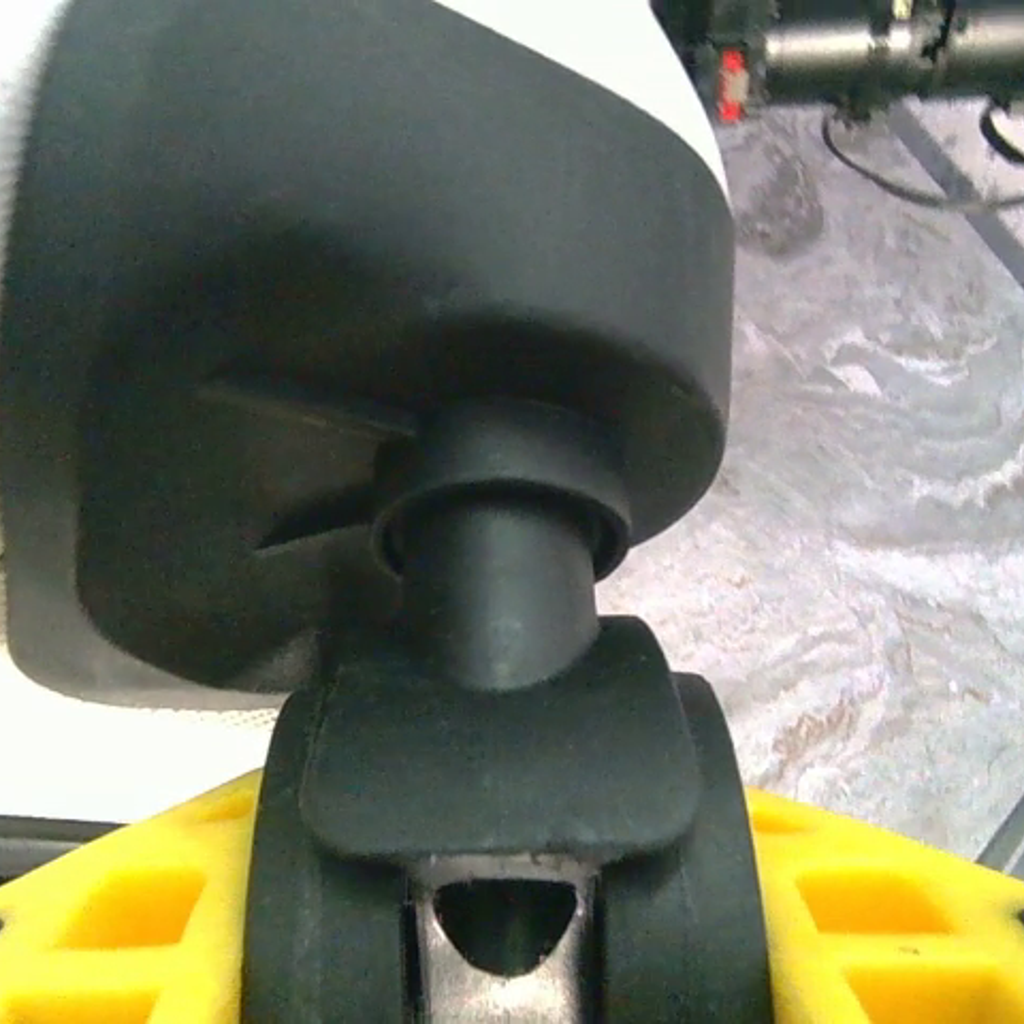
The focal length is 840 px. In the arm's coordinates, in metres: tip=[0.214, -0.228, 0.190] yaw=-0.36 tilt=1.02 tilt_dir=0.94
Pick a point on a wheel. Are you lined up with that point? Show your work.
Wheel: pixel (705, 856)
Spot straight below the gripper: (497, 828)
Offset right in the picture ~ 0.003 m
Offset up in the picture ~ -0.006 m
Picture right, in the arm's axes = (cos(yaw), sin(yaw)) = (cos(-0.36), sin(-0.36)) = (0.936, -0.352)
Picture up, in the arm's axes = (-sin(yaw), cos(yaw)) = (0.352, 0.936)
Move = offset right * picture right + offset up * picture up = 0.003 * (0.936, -0.352) + (-0.006) * (0.352, 0.936) = (0.001, -0.007) m
New position = tip + move = (0.214, -0.228) + (0.001, -0.007) = (0.215, -0.235) m
Distance to move = sqrt(0.001**2 + (-0.007)**2) = 0.007 m
Lined up (within 0.02 m)? 0.007 < 0.02, so yes
